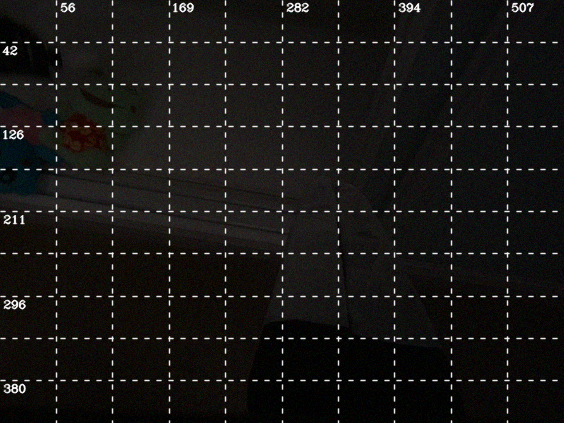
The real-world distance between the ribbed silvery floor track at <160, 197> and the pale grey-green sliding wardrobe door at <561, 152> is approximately 63.7 cm.
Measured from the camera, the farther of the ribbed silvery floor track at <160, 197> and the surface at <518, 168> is the ribbed silvery floor track at <160, 197>.
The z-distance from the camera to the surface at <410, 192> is 47.3 cm.
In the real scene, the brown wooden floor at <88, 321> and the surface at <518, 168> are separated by 73.1 cm, point to point.
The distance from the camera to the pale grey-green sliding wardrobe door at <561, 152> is 36.8 cm.
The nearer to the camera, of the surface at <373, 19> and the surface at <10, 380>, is the surface at <10, 380>.
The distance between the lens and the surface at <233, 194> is 75.8 cm.
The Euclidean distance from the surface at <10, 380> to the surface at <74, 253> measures 24.0 cm.
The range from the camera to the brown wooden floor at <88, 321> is 72.4 cm.
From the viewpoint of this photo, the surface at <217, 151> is 78.7 cm away.
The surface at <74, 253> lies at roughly 77.7 cm from the camera.
